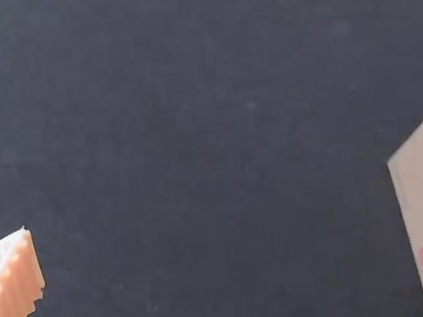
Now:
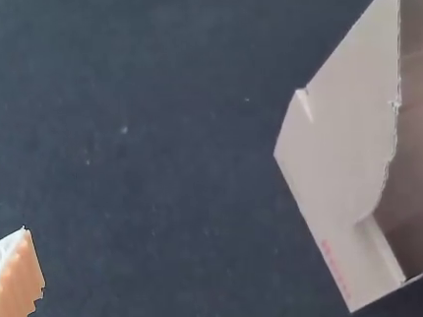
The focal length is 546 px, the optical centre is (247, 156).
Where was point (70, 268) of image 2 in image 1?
[169, 223]
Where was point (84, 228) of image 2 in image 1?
[191, 188]
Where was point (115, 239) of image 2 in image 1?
[222, 205]
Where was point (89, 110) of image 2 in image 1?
[214, 76]
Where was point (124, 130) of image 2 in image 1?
[247, 103]
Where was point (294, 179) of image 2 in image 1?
[404, 186]
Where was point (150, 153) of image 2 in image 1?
[270, 131]
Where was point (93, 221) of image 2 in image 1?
[203, 182]
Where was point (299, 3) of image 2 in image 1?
[418, 32]
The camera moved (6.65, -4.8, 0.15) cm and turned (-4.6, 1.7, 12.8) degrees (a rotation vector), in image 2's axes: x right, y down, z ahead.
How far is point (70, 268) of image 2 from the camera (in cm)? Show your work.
In image 1: (169, 223)
Lens distortion: too large to triangulate
Estimated depth ≈ 34.0 cm
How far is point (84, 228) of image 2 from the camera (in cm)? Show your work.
In image 1: (191, 188)
Lens distortion: too large to triangulate
Estimated depth ≈ 35.3 cm
